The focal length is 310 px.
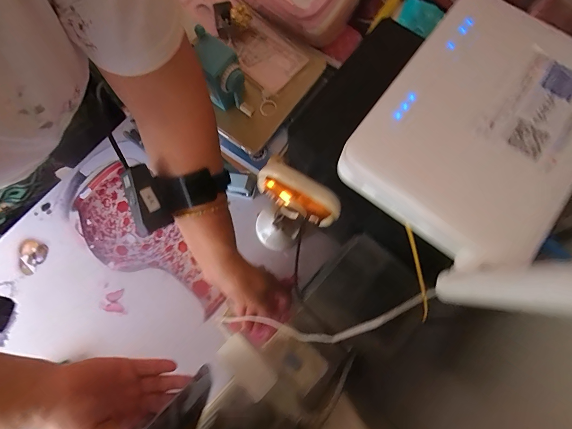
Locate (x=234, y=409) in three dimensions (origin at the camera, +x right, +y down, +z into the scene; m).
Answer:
(-0.064, 0.240, 0.384)

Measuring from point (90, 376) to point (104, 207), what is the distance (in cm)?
25.1

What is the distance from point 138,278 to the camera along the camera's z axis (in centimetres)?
46.0

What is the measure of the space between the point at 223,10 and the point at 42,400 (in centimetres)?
50.4

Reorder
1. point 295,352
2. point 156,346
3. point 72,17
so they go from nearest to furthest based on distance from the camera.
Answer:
1. point 72,17
2. point 295,352
3. point 156,346

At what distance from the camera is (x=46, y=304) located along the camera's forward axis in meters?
0.445

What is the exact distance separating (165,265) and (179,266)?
0.073ft

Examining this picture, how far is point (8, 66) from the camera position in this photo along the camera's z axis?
216mm

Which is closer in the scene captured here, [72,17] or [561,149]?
[561,149]

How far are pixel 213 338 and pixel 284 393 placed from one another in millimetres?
128

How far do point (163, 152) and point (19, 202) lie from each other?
0.353 m

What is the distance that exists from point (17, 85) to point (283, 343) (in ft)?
1.208

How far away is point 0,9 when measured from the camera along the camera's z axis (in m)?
0.188

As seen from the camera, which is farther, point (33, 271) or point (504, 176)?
point (33, 271)

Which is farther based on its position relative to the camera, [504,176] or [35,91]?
[35,91]

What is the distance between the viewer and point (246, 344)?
36.5 cm

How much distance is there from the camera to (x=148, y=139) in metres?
0.327

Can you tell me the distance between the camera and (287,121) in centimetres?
44.3

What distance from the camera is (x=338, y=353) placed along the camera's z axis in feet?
1.410

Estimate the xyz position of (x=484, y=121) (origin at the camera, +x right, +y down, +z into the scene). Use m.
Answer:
(0.133, -0.062, 0.208)

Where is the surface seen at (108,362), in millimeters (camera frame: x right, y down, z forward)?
(-199, 165, 348)

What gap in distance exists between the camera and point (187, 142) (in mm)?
328

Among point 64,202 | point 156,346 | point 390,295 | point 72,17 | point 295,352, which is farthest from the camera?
point 64,202
